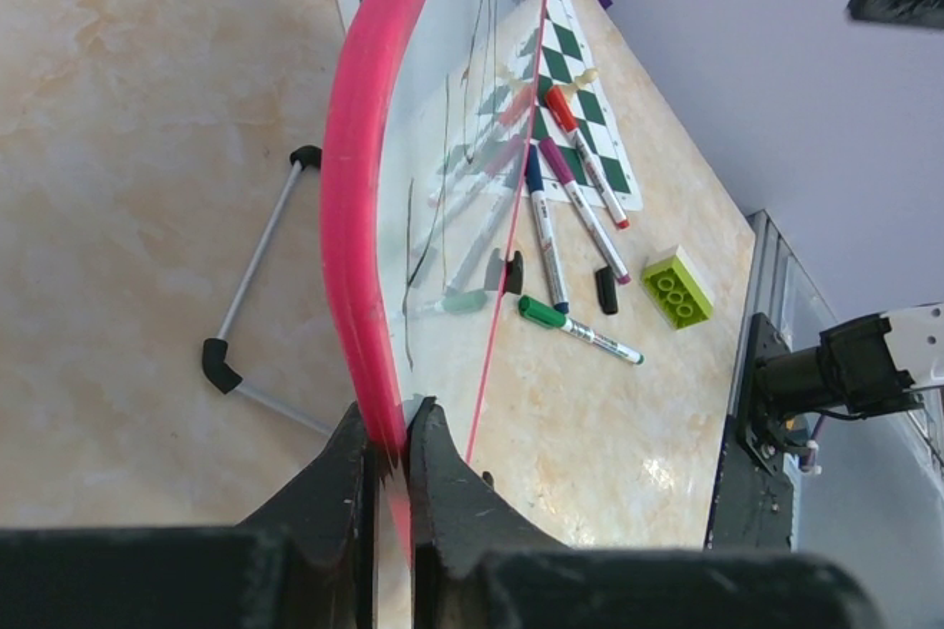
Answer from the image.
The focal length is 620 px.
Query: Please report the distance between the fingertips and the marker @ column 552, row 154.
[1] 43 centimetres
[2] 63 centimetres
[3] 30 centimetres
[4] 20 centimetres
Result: 1
